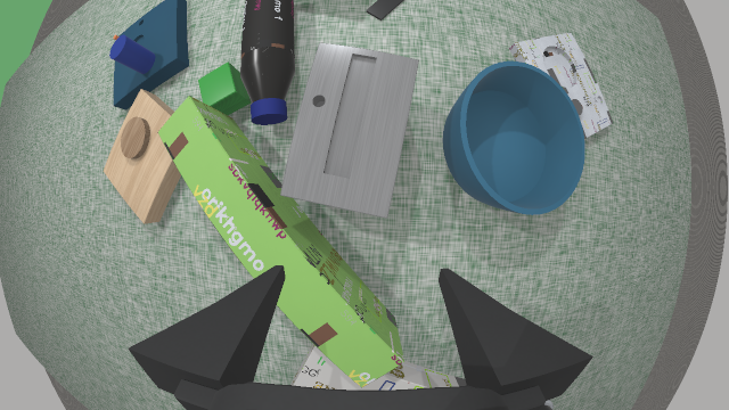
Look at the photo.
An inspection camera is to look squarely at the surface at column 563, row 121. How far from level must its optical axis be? 2°
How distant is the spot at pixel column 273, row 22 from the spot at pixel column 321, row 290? 21cm
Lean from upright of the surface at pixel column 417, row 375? 0°
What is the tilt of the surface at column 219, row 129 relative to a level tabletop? 90°
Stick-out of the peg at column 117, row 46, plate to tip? 5cm
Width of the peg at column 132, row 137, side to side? 4cm
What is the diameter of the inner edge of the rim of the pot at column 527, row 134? 11cm
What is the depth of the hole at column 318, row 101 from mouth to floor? 1cm
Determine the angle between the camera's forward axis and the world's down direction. 3°
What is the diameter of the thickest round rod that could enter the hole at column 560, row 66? 5cm
